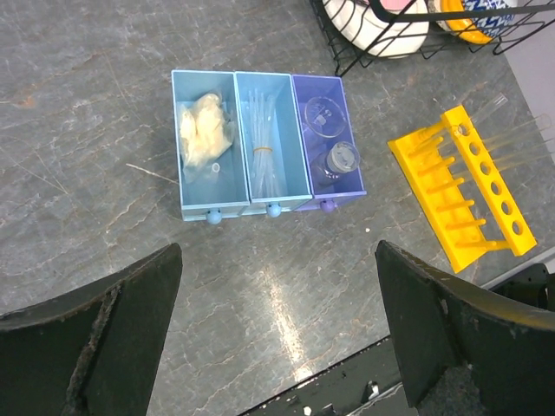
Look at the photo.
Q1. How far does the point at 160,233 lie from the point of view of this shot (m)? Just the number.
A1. 0.419

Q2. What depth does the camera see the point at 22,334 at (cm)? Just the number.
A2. 5.9

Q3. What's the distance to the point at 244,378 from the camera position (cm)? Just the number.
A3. 41.3

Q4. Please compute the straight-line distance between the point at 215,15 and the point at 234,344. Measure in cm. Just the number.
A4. 46.9

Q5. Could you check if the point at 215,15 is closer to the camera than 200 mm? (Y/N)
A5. N.

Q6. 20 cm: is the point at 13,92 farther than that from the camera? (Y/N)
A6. Y.

